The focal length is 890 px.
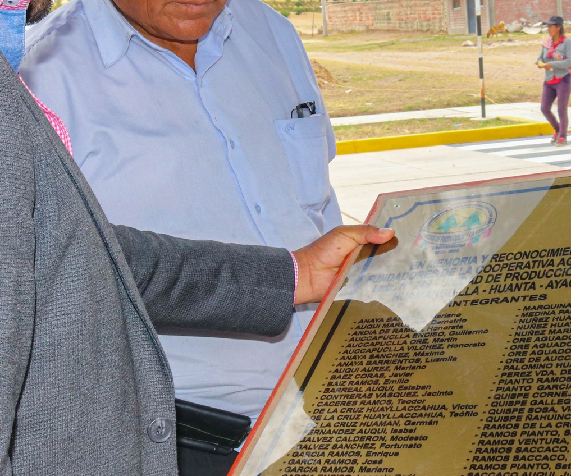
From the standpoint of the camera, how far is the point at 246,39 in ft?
6.50

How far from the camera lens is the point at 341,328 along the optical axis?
128 centimetres

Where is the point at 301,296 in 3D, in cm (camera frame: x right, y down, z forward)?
(3, 10, 154)

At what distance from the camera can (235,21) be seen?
1.98m

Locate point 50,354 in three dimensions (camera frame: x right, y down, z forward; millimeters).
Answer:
(-197, 97, 751)

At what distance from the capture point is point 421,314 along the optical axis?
1223 millimetres

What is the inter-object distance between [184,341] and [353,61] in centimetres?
2620

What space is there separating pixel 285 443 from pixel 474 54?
28.4 metres

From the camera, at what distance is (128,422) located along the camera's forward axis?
0.84 meters

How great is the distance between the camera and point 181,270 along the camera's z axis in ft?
4.72

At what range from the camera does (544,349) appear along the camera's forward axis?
1066 mm

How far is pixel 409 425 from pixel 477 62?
2559 centimetres

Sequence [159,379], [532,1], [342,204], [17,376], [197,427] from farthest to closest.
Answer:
[532,1] > [342,204] > [197,427] > [159,379] > [17,376]

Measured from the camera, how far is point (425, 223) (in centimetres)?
136

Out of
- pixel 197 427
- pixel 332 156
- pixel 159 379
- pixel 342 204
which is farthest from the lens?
pixel 342 204

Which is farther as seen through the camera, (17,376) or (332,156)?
(332,156)

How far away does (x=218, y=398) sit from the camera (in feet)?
5.73

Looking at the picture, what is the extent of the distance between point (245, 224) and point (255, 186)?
0.08 meters

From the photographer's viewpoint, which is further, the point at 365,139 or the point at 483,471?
the point at 365,139

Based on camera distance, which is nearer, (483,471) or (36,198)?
(36,198)

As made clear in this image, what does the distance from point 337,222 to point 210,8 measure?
22.7 inches

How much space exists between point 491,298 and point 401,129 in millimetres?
12274

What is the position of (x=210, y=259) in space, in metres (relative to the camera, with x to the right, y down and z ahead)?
(-0.12, 0.03, 1.47)
